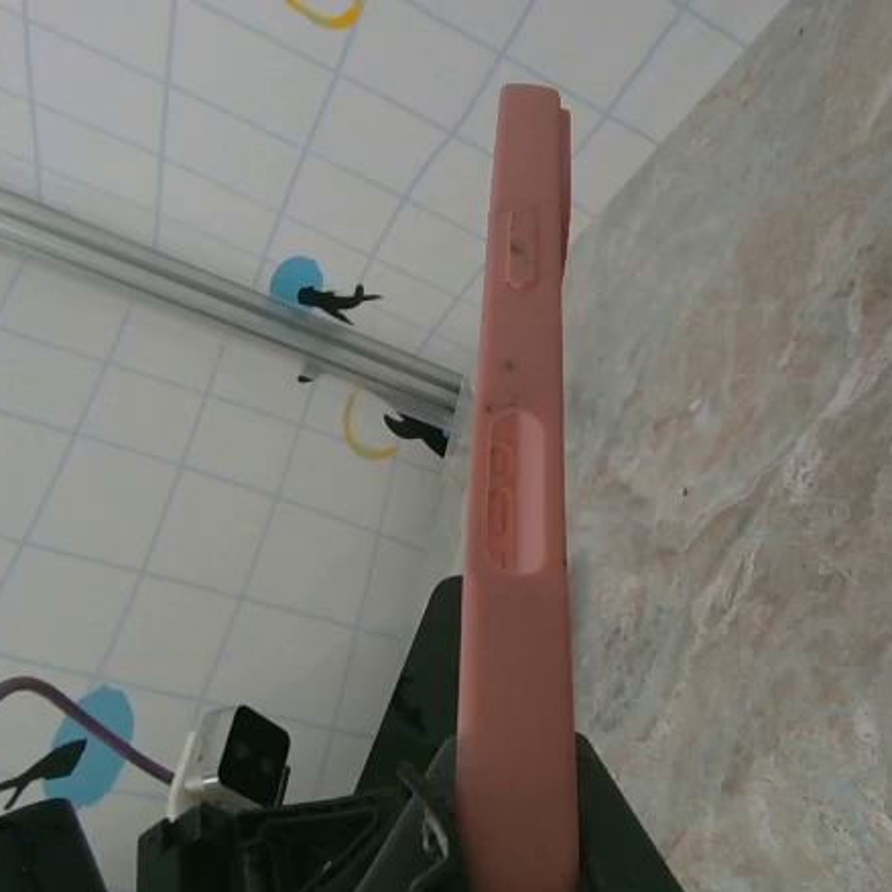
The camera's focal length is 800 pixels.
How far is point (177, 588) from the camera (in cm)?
62.1
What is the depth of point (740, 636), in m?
0.266
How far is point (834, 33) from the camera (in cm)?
33.7
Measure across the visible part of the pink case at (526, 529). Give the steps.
Physical span: about 1.0 cm
Edge pixels: (469, 530), (564, 529)
Span in pixels = sqrt((564 - 469)^2 + (530 - 529)^2) = 95 px
